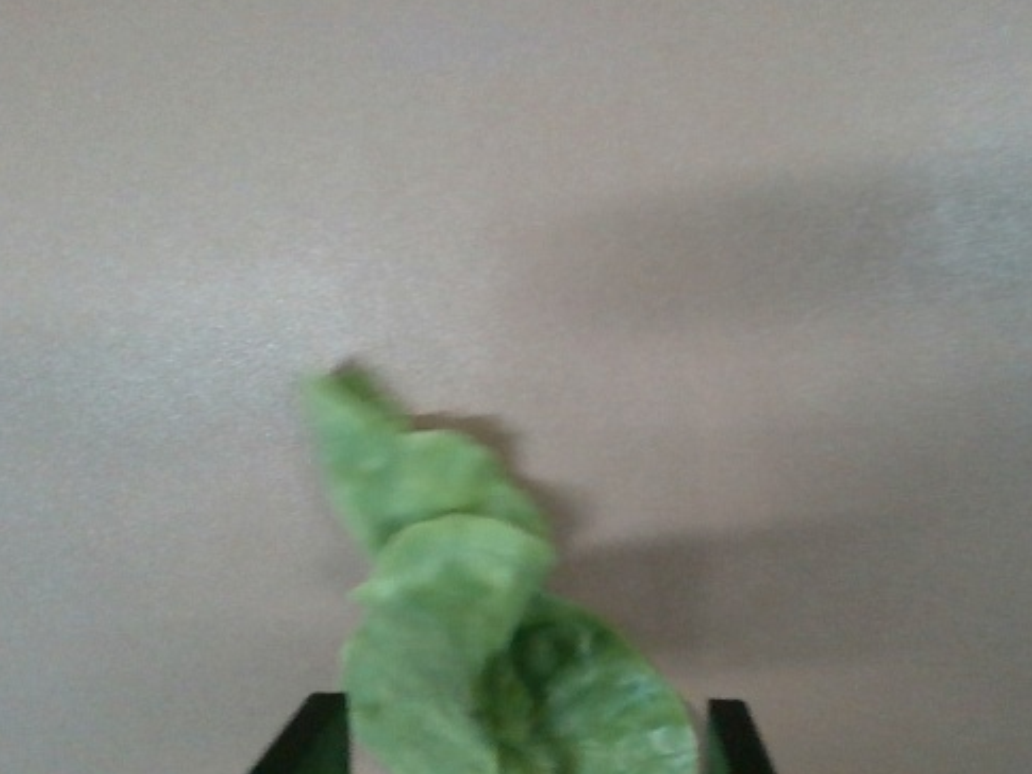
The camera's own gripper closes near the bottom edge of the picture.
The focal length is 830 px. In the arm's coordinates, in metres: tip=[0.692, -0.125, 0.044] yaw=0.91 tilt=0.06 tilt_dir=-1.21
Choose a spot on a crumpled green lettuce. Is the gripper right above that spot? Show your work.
Crumpled green lettuce: at (509, 715)
Spot straight below the gripper: (537, 702)
Gap right in the image ≈ -0.006 m
Gap up in the image ≈ -0.002 m
Image right, in the arm's axes = (cos(yaw), sin(yaw)) = (cos(0.91), sin(0.91)) = (0.614, 0.790)
Image up, in the arm's axes = (-sin(yaw), cos(yaw)) = (-0.790, 0.614)
Move = gap right × image right + gap up × image up = -0.006 × (0.614, 0.790) + (-0.002) × (-0.790, 0.614) = (-0.002, -0.006) m
Target = tip + move = (0.692, -0.125) + (-0.002, -0.006) = (0.690, -0.131) m
Distance to move = √((-0.002)² + (-0.006)²) = 0.006 m
Lined up (within 0.02 m)? 0.006 < 0.02, so yes
